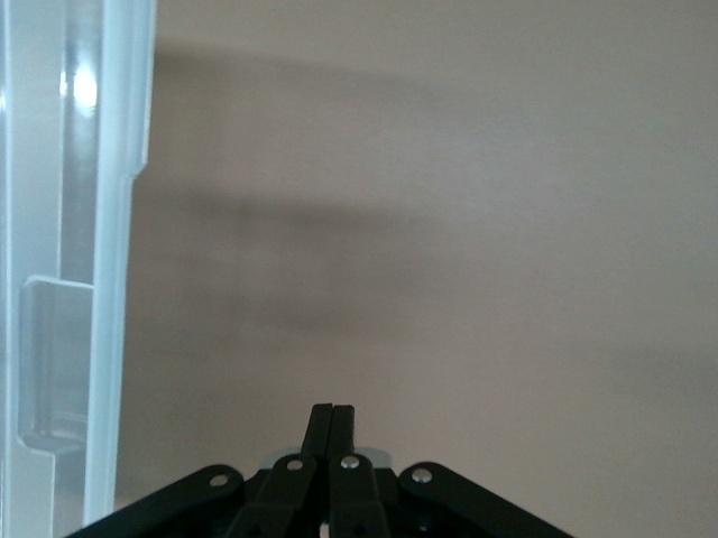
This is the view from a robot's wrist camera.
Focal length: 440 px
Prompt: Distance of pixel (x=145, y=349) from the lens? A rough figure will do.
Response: Approx. 39 centimeters.

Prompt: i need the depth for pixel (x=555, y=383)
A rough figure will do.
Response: Approx. 37 centimeters.

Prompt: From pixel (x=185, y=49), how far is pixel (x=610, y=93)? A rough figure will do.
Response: Approx. 33 centimeters.

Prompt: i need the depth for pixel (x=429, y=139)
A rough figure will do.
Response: Approx. 34 centimeters.

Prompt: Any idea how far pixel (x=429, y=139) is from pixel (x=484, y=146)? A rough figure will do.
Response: Approx. 4 centimeters.

